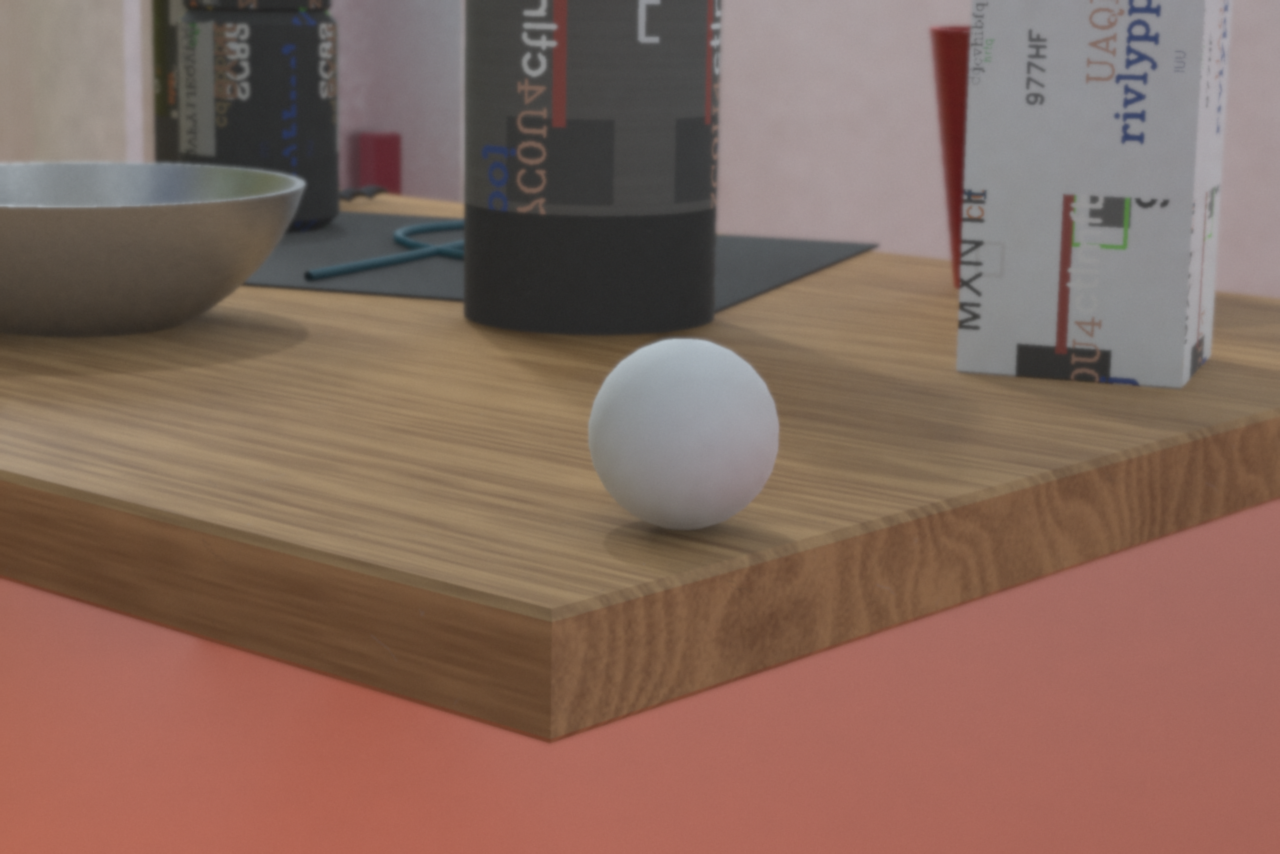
> How far from the camera would you say point (702, 524) is?
A: 22 inches
B: 35 inches
A
> How much distance separates the camera from the ball at (683, 434)?
A: 14 inches
B: 22 inches
B
> Find the distance between the jar at (263, 94) and the camera.
A: 87 inches
B: 177 inches
C: 43 inches
C
> Given point (489, 144) and point (803, 205), return the one closer to the camera.
A: point (489, 144)
B: point (803, 205)
A
> Would you say point (1030, 689) or point (712, 126) is farther from the camera?
A: point (1030, 689)
B: point (712, 126)
A
> Could you figure out which of point (1193, 825) and point (1244, 343) is farther away?
A: point (1193, 825)
B: point (1244, 343)
A
> How far off is the ball at (683, 434) from point (803, 205)?
A: 155 inches
B: 244 inches
A
